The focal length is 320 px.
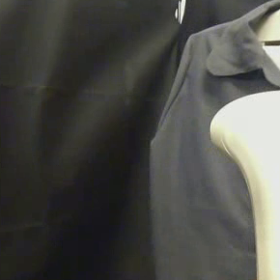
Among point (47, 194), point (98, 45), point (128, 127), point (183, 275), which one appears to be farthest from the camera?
point (128, 127)

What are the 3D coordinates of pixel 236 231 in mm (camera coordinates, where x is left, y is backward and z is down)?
(-120, -384, 137)

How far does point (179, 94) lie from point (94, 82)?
625 millimetres

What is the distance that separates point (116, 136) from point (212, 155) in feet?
2.38

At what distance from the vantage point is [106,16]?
1.10 m

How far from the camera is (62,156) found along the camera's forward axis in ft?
3.08

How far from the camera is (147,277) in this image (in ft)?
3.99

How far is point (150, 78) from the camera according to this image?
129.2cm

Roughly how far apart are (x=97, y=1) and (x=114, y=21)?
4.84 inches

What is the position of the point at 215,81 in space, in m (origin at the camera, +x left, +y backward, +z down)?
(-0.108, -0.454, -0.099)

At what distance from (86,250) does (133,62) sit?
785 mm

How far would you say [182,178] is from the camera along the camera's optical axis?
44.3cm

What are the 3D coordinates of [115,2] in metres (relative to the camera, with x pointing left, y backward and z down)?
(0.156, -1.139, -0.587)

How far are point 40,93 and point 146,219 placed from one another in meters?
0.69

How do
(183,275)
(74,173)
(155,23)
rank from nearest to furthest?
(183,275) → (74,173) → (155,23)

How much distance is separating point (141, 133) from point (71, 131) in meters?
0.34

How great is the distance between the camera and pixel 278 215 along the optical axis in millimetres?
108

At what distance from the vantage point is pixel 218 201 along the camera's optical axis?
0.41 meters

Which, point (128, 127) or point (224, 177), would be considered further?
point (128, 127)

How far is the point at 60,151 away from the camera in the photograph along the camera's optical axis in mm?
935

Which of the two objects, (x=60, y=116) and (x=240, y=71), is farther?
(x=60, y=116)

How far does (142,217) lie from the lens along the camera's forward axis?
4.047ft

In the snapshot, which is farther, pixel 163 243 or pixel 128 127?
pixel 128 127
